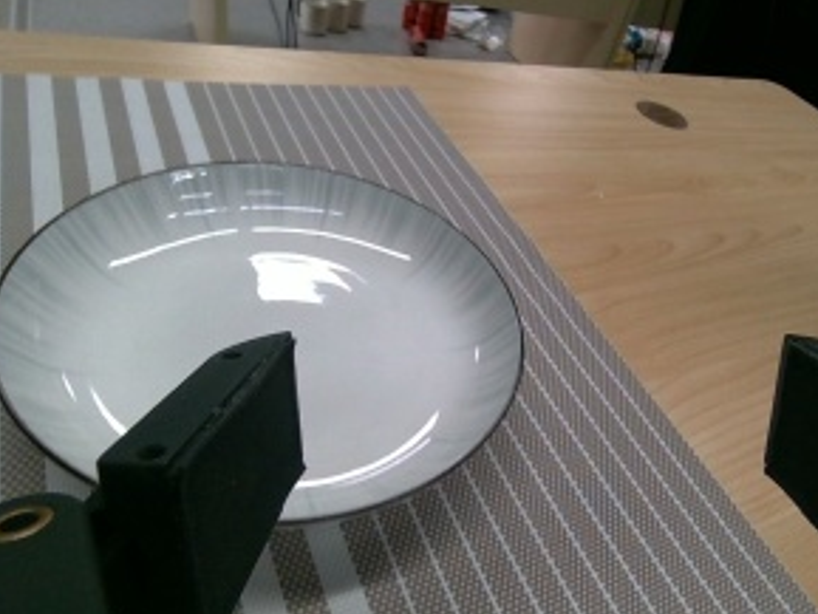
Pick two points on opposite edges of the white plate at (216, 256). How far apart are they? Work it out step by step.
Actual size ~ 17.1 cm
Edge pixels: (1, 282), (514, 389)
Size in pixels = sqrt((514 - 1)**2 + (389 - 282)**2) = 524 px
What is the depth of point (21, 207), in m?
0.262
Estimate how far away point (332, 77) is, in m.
0.423
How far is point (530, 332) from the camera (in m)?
0.290
